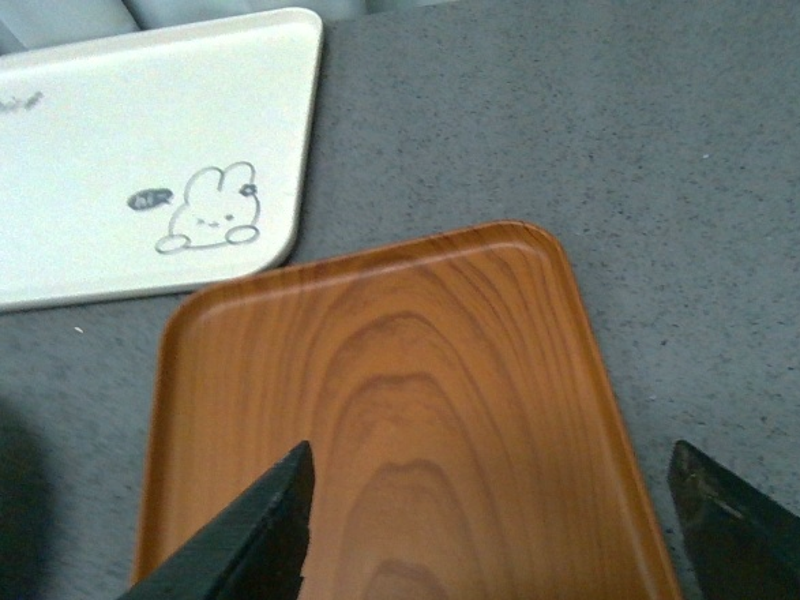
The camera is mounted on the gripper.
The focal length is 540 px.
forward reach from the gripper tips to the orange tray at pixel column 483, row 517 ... 8.3 cm
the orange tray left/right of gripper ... Right
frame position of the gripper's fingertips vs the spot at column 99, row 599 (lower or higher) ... Higher
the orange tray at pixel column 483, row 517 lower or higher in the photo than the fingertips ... Lower
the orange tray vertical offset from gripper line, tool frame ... Down by 11.2 cm
